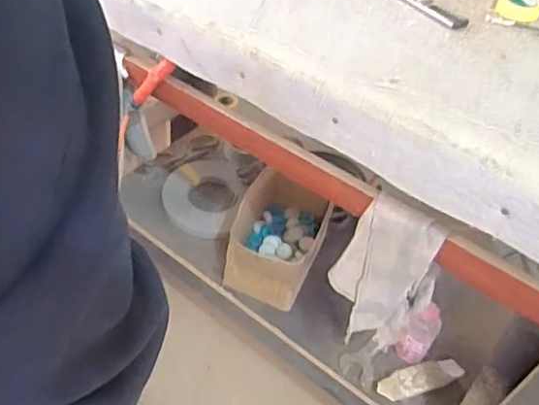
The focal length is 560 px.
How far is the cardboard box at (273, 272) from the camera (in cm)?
122.5
